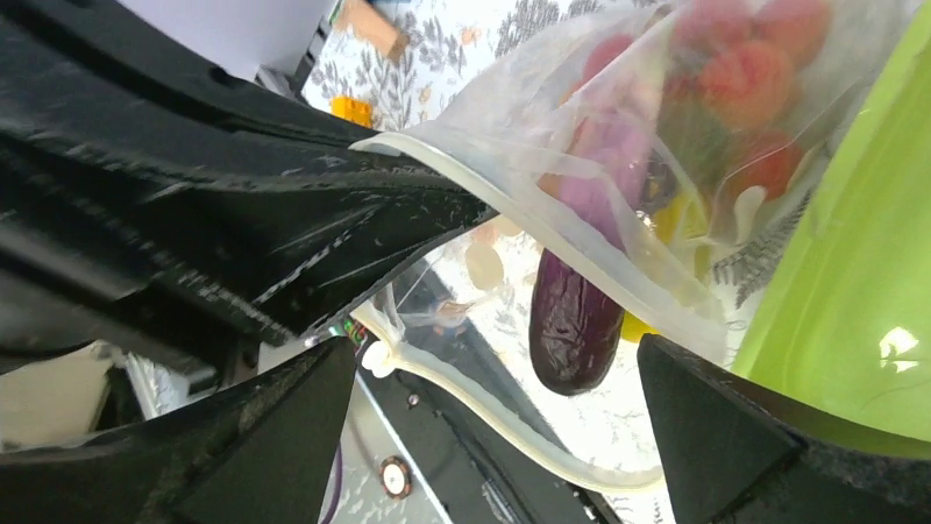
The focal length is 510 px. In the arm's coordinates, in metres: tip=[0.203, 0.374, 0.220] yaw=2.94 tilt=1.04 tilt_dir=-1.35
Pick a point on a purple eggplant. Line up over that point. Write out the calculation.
Purple eggplant: at (576, 313)
Spot straight below the gripper: (686, 319)
Offset right in the picture ≈ 0.006 m, ignoring height (the point only appears left of the landing spot because of the viewpoint)
Offset up in the picture ≈ 0.008 m
Picture right, in the arm's axes = (cos(yaw), sin(yaw)) = (cos(2.94), sin(2.94)) = (-0.980, 0.200)
Picture up, in the arm's axes = (-sin(yaw), cos(yaw)) = (-0.200, -0.980)
Move = offset right × picture right + offset up × picture up = 0.006 × (-0.980, 0.200) + 0.008 × (-0.200, -0.980) = (-0.007, -0.007) m
New position = tip + move = (0.203, 0.374) + (-0.007, -0.007) = (0.196, 0.367) m
Distance to move = √((-0.007)² + (-0.007)²) = 0.010 m
Lined up before moving (within 0.02 m)? 0.010 < 0.02, so yes
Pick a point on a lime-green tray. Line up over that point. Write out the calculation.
Lime-green tray: at (885, 267)
Spot straight below the gripper: (686, 319)
Offset right in the picture ≈ 0.103 m
Offset up in the picture ≈ 0.029 m
Picture right, in the arm's axes = (cos(yaw), sin(yaw)) = (cos(2.94), sin(2.94)) = (-0.980, 0.200)
Picture up, in the arm's axes = (-sin(yaw), cos(yaw)) = (-0.200, -0.980)
Move = offset right × picture right + offset up × picture up = 0.103 × (-0.980, 0.200) + 0.029 × (-0.200, -0.980) = (-0.107, -0.008) m
New position = tip + move = (0.203, 0.374) + (-0.107, -0.008) = (0.096, 0.366) m
Distance to move = √((-0.107)² + (-0.008)²) = 0.107 m
Lined up before moving (within 0.02 m)? 0.107 ≥ 0.02, so no
